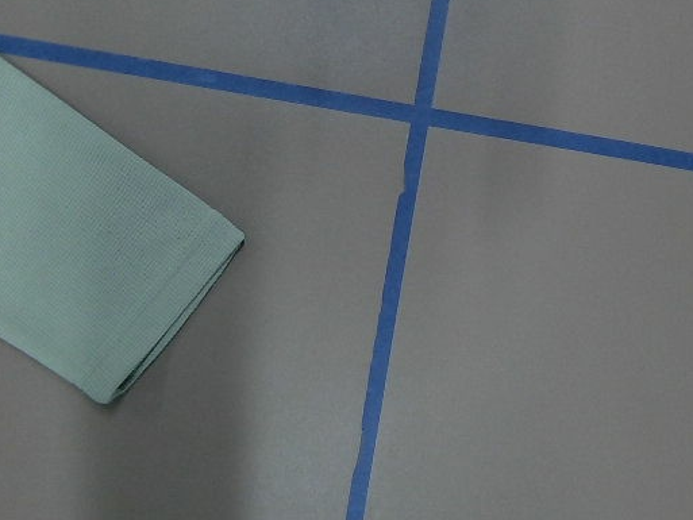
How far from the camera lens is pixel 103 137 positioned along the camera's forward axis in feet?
1.14

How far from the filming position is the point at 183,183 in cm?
35.2

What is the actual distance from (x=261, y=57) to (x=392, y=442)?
0.23 meters

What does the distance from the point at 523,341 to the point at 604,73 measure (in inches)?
6.27

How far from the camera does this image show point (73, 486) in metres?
0.36

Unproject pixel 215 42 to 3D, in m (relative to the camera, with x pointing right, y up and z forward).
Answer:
(-0.072, 0.119, 0.347)

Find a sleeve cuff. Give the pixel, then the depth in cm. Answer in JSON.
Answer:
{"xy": [165, 309], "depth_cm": 35.0}

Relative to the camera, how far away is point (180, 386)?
14.04 inches

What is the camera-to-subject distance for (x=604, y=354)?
1.181ft

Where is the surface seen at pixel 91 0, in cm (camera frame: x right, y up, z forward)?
(-13.8, 14.1, 34.5)

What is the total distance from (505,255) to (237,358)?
16.4cm

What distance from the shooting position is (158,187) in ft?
1.15

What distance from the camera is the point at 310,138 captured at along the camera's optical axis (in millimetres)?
351

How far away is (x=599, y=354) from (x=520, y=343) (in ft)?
0.15

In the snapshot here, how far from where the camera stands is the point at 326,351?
1.170ft
